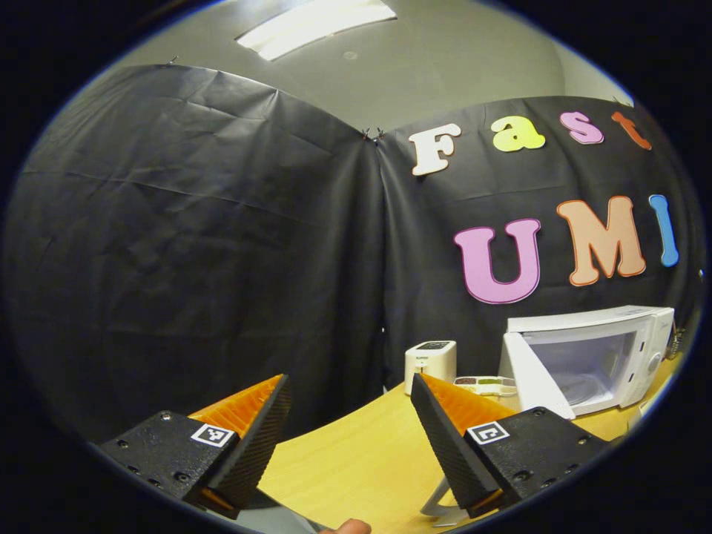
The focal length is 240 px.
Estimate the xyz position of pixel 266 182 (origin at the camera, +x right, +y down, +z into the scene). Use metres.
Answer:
(-0.258, -0.282, 0.615)

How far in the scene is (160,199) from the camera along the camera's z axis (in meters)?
0.389

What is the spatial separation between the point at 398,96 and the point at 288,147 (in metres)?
0.999

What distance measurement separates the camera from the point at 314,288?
0.686m

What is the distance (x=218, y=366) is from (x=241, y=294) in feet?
0.680

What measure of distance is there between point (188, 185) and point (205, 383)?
54.1cm

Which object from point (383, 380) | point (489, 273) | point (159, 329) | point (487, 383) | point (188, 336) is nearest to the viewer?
point (159, 329)

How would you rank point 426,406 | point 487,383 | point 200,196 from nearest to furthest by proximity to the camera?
point 426,406 < point 200,196 < point 487,383

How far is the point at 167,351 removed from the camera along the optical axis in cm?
36.1

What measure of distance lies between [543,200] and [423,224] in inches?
19.10

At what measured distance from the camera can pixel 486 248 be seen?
719 millimetres

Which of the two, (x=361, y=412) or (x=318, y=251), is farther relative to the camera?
(x=318, y=251)

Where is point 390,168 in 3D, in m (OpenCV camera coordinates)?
(0.172, -0.549, 1.070)

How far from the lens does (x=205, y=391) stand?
398mm

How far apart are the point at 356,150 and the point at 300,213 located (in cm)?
57.0

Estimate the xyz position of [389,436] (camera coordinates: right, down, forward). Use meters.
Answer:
(0.069, 0.382, 0.355)

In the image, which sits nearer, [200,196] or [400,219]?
[200,196]

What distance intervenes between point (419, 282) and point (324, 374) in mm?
508

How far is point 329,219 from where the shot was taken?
78.2 centimetres

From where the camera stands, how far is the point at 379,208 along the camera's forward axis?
3.278 ft

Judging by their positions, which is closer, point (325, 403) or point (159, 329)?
point (159, 329)

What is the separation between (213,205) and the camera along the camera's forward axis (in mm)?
493

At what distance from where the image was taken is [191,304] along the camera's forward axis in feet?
1.406
